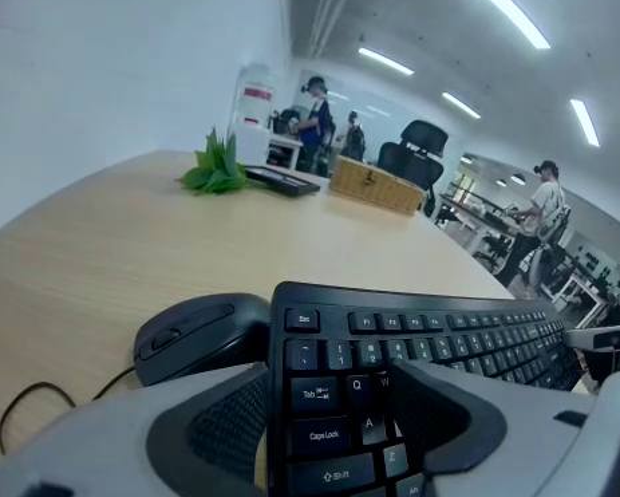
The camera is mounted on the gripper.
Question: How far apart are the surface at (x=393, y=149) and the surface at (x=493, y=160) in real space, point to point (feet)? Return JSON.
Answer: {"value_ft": 18.0}

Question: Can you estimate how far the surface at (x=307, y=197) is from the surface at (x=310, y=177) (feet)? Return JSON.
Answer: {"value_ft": 0.8}

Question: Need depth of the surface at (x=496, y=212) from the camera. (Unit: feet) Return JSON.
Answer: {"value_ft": 13.5}

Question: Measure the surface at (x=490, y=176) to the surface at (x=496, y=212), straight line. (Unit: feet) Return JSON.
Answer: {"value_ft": 3.6}

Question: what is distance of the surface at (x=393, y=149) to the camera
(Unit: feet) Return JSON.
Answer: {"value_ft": 4.1}

